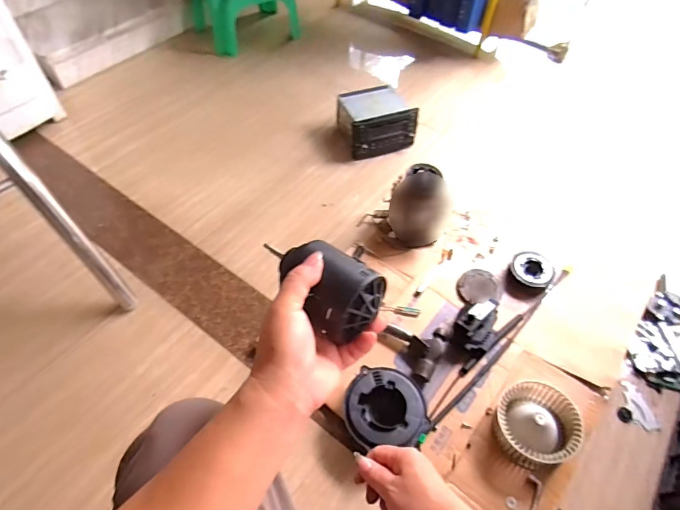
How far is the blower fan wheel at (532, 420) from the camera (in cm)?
79.7
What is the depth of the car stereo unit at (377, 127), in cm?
132.7
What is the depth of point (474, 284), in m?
1.008
